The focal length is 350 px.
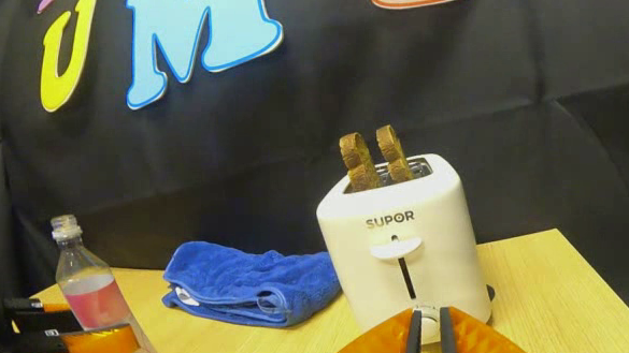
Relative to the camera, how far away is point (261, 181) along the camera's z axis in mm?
529

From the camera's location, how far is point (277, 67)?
47.7cm

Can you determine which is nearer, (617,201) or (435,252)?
(435,252)

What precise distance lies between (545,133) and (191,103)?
1.775 ft

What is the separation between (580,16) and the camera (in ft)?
1.00

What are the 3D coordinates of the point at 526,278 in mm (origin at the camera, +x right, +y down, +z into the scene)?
(221, 132, 307)

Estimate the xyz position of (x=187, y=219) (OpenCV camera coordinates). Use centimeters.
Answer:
(-23.5, 8.6, 59.3)

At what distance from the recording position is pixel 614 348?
0.15m

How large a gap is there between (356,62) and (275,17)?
0.493 feet

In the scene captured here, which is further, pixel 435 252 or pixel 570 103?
pixel 570 103

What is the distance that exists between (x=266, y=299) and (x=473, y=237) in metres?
0.24

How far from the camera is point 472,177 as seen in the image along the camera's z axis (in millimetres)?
439

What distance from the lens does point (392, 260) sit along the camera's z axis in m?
0.24

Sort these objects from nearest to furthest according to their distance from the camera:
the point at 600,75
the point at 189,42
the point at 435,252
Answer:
1. the point at 435,252
2. the point at 600,75
3. the point at 189,42

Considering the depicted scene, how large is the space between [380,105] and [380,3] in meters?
0.17

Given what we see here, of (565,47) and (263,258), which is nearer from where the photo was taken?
(565,47)

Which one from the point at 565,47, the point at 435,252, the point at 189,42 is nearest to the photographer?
the point at 435,252

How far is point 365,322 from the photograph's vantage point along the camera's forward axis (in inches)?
10.78

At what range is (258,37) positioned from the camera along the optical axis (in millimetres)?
468

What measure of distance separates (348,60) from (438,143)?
0.18m

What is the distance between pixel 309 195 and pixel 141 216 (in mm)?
373

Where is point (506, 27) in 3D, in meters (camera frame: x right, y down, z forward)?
(0.252, -0.240, 0.380)

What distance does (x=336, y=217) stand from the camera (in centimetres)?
25.4
